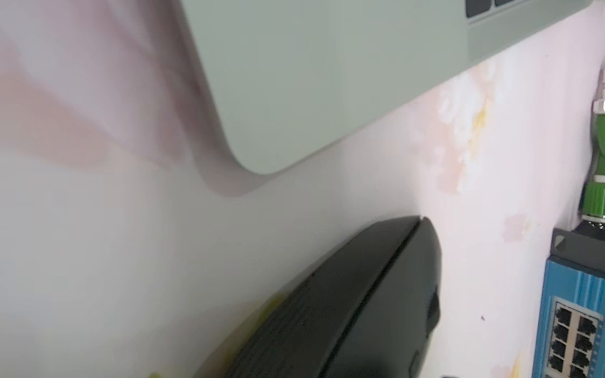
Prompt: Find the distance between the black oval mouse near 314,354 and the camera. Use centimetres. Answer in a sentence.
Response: From the viewpoint of this photo, the black oval mouse near 314,354 is 8.2 cm away.

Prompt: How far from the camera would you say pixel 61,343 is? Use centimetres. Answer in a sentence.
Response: Seen from the camera, pixel 61,343 lies at a depth of 7.6 cm.

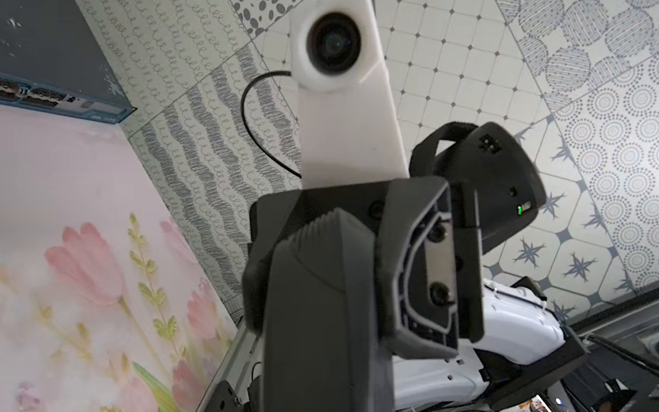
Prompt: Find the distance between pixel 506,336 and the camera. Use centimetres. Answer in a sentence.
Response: From the viewpoint of this photo, pixel 506,336 is 41.8 cm away.

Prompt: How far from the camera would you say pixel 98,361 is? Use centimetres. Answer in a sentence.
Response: Seen from the camera, pixel 98,361 lies at a depth of 36.4 cm.

